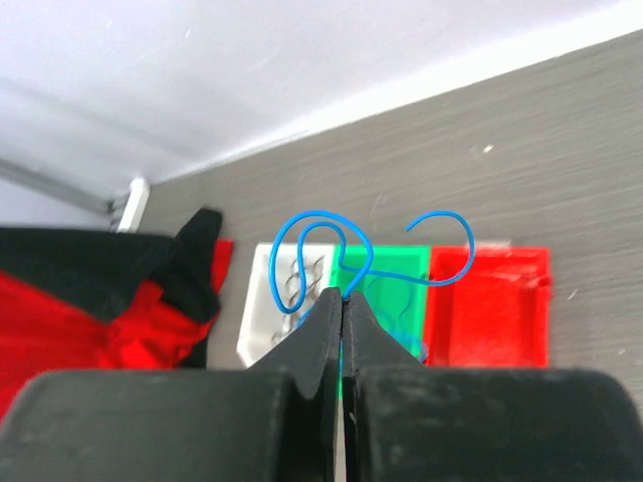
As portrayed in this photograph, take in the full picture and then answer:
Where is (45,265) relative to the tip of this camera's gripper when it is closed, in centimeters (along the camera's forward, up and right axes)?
(30.1, -0.5, -28.2)

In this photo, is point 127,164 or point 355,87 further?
point 127,164

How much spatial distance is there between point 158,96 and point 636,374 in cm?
69.5

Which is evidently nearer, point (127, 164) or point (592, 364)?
point (592, 364)

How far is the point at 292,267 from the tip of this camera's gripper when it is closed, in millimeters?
469

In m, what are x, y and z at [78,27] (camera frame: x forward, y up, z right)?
(0.537, 0.255, -0.289)

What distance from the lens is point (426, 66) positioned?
595 mm

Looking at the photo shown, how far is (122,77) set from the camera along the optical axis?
2.020ft

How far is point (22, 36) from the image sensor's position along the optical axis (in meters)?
0.550

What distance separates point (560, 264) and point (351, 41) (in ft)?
1.226

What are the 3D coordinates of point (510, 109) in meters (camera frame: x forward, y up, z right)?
(0.551, 0.171, 0.247)

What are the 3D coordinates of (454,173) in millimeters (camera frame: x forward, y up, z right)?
(566, 90, 177)

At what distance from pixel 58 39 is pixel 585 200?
66.0cm

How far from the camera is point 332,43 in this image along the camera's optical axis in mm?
559

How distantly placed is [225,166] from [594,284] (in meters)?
0.604

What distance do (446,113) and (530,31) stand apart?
0.468ft

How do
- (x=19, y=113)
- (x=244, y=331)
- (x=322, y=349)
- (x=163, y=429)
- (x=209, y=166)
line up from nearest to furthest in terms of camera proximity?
1. (x=163, y=429)
2. (x=322, y=349)
3. (x=244, y=331)
4. (x=19, y=113)
5. (x=209, y=166)

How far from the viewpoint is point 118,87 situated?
2.075 feet

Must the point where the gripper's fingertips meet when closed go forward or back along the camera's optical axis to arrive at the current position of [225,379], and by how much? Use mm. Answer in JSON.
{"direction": "back", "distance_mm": 115}

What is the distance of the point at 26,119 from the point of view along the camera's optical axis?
69.9cm

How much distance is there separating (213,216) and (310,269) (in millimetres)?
241

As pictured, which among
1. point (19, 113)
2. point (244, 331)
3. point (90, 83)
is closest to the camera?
point (244, 331)

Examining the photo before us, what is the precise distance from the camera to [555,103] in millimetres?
524

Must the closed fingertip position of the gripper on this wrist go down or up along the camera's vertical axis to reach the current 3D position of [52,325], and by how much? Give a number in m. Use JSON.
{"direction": "down", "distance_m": 0.080}

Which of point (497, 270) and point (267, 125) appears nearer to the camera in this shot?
point (497, 270)

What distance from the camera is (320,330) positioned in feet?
0.336

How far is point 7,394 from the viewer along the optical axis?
567 mm
